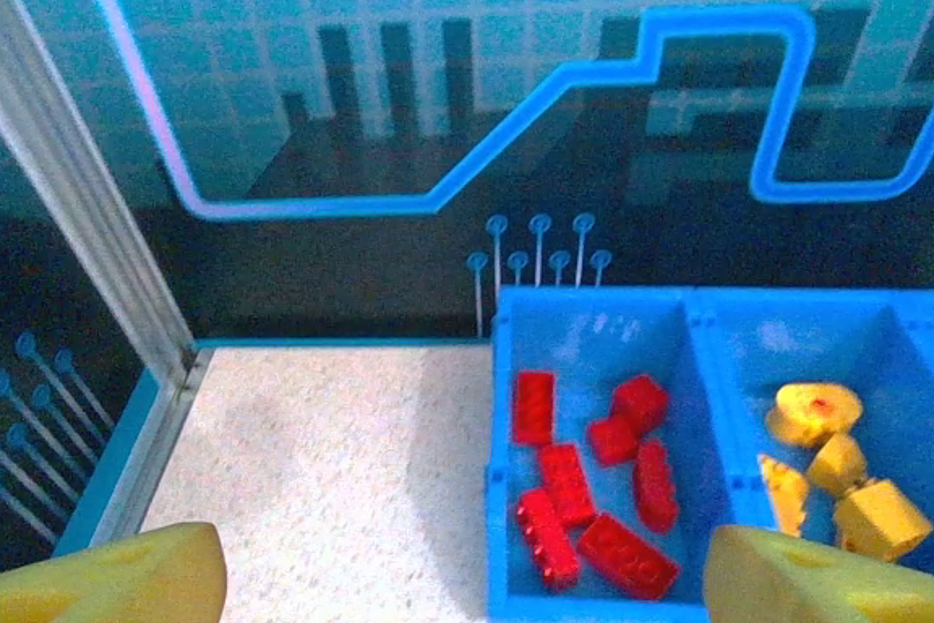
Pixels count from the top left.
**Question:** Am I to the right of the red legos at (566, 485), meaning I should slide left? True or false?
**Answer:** false

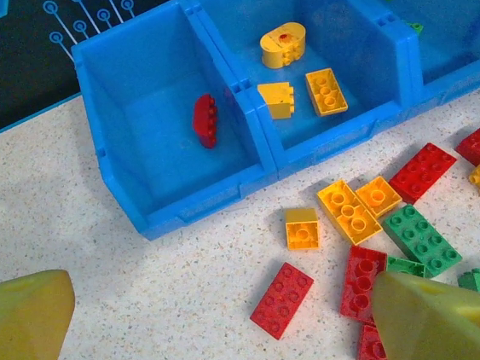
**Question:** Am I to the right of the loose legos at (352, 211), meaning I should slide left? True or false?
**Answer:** false

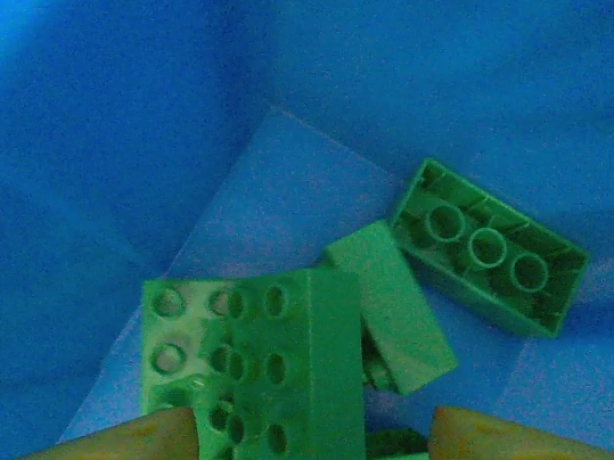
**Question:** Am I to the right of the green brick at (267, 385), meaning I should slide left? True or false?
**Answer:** true

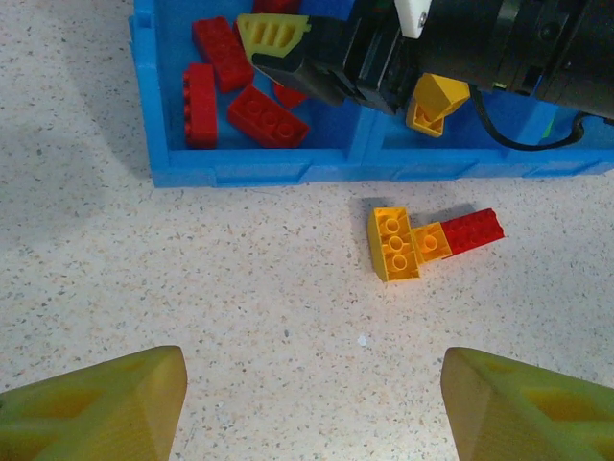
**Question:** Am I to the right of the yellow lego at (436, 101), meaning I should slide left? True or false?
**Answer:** false

